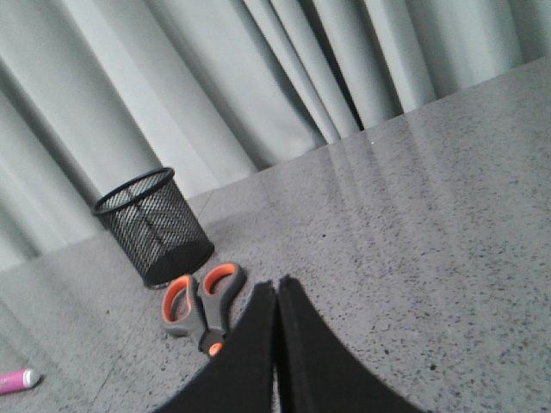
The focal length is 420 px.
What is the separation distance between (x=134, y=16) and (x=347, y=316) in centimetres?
49.2

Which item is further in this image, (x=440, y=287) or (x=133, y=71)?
(x=133, y=71)

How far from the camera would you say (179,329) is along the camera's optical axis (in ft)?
1.070

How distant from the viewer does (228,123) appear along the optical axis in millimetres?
648

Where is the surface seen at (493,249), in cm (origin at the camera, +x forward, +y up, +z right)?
(26.5, -3.3, 13.4)

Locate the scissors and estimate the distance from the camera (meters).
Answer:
(197,304), 0.345 meters

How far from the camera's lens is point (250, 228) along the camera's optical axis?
1.516 feet

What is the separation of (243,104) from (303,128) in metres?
0.098

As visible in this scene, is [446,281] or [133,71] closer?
[446,281]

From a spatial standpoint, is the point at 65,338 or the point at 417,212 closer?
the point at 417,212

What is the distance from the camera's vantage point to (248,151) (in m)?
0.662

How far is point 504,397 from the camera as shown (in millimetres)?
183

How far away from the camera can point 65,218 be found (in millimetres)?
704

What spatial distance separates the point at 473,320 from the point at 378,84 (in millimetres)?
448

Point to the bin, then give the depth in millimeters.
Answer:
(154,226), 410 millimeters

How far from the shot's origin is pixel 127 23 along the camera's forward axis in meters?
0.562

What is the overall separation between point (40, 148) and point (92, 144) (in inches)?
3.60

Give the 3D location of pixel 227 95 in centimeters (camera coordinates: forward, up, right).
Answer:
(63.6, 15.5, -7.7)

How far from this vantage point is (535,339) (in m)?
0.201
